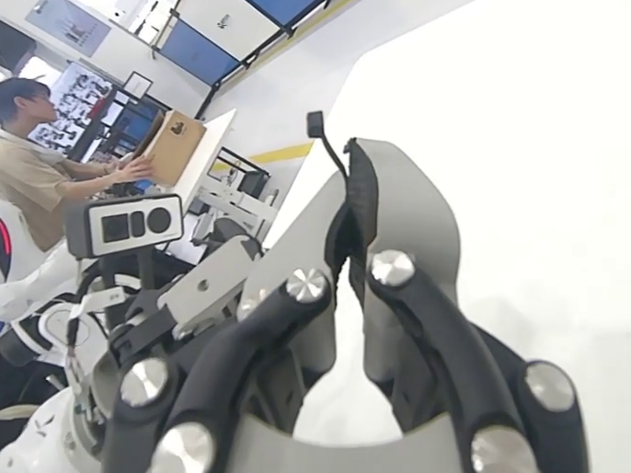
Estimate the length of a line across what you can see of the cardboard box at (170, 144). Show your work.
True size ≈ 27.6 cm
Edges: (152, 177), (187, 116)
Size in pixels = √((187 - 152)² + (177 - 116)²) = 70 px
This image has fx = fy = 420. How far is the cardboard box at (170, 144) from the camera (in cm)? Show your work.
Distance = focal length × true size / size in pixels = 420 × 27.6 / 70 = 165.6 cm
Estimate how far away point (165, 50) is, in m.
4.808
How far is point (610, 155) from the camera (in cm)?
29.5
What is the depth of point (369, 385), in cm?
35.1
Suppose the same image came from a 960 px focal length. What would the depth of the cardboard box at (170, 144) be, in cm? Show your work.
Distance = focal length × true size / size in pixels = 960 × 27.6 / 70 = 378.5 cm
